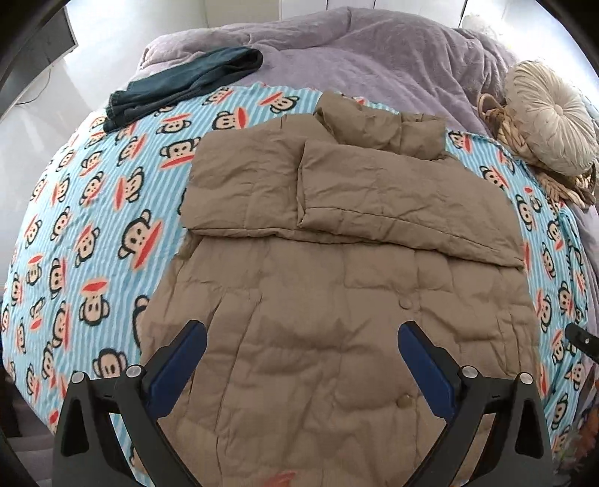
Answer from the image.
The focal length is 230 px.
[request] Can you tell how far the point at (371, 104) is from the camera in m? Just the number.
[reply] 0.413
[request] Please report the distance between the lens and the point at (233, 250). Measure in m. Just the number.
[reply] 0.246
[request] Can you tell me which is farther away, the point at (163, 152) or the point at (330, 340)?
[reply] point at (163, 152)
